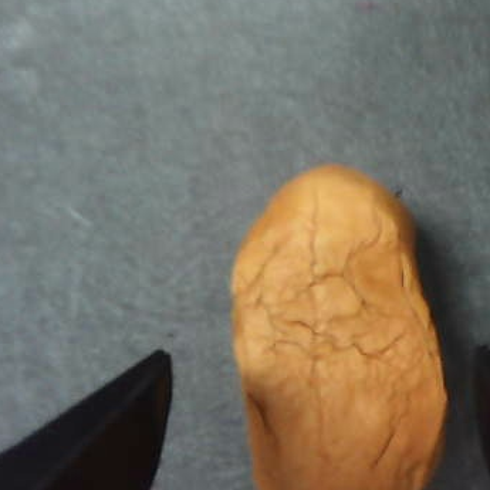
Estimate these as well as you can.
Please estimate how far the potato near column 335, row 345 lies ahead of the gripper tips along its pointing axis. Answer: Estimated 2.2 cm.
